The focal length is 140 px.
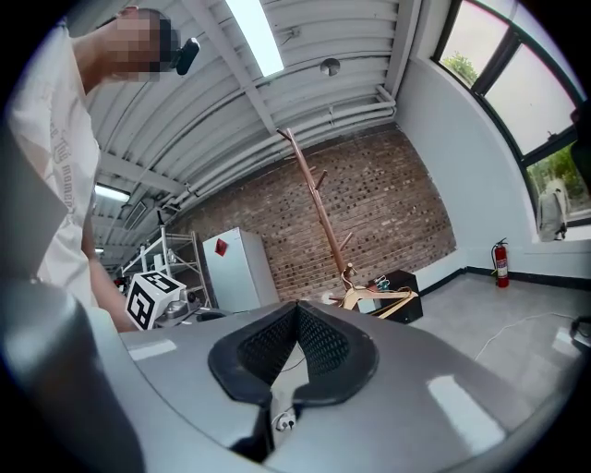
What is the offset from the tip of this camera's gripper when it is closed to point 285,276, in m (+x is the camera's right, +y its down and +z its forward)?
(-0.152, 0.522, 1.682)

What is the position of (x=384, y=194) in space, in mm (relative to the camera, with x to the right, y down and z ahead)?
(1124, -500, 1614)

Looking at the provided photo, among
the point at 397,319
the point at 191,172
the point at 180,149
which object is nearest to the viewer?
the point at 397,319

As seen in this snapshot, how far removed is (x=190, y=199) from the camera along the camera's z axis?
1.961 meters

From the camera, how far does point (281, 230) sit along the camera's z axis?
73.40 inches

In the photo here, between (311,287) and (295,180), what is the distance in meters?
1.462

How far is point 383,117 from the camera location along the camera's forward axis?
60.02 inches

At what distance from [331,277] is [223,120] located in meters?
2.382

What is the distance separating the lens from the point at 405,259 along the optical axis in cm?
148.1

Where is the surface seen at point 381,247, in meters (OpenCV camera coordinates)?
(1.031, 0.174, 1.565)

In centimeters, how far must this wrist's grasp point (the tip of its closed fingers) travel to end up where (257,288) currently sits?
133.5

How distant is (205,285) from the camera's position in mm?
1982

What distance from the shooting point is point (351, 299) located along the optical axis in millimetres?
448

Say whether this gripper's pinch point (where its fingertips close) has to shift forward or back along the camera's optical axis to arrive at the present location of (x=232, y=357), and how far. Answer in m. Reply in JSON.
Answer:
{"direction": "back", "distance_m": 0.059}

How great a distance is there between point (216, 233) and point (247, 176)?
1.032 meters

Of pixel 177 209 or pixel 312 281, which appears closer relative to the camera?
pixel 312 281

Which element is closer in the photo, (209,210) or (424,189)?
(424,189)

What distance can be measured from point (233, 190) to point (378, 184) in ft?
7.036

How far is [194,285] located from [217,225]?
113.7 cm

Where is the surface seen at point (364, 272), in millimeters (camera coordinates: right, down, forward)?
(811, 489, 1583)

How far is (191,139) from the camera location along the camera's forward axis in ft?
4.477

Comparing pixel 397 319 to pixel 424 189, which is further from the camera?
pixel 424 189

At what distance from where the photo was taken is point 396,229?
5.059ft

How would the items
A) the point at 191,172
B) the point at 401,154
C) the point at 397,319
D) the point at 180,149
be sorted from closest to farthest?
the point at 397,319, the point at 180,149, the point at 401,154, the point at 191,172

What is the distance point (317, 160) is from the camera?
6.083 ft

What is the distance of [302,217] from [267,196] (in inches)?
24.01

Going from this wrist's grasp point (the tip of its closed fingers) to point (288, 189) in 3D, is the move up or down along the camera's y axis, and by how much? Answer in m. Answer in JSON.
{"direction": "up", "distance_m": 0.657}
